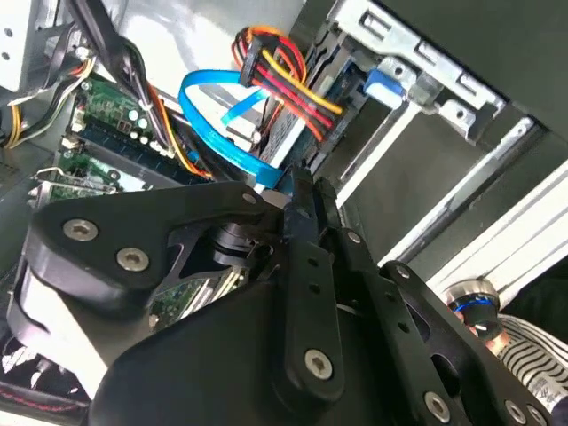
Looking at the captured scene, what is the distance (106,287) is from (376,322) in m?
0.06

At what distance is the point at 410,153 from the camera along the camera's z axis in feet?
0.83

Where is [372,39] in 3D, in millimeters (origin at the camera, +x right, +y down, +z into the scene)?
(34, -64, 131)

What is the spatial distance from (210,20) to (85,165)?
0.18m

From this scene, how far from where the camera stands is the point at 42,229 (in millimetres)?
66

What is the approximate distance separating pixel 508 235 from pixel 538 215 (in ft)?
0.12

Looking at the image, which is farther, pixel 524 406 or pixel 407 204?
pixel 407 204

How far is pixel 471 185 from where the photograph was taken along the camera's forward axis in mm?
166

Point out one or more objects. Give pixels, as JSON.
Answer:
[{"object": "blue data cable", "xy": [216, 142]}]

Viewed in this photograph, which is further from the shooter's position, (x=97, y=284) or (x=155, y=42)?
(x=155, y=42)

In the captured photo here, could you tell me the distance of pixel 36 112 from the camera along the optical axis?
30.8 cm

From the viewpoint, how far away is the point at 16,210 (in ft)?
1.01

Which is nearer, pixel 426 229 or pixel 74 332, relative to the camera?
pixel 74 332

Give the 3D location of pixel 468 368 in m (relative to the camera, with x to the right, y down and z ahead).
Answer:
(0.048, 0.041, 0.090)

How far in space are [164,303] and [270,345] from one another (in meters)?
0.40

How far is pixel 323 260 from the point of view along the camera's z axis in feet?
0.31

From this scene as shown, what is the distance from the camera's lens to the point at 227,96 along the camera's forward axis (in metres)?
0.31

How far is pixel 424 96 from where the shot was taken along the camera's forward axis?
155 mm
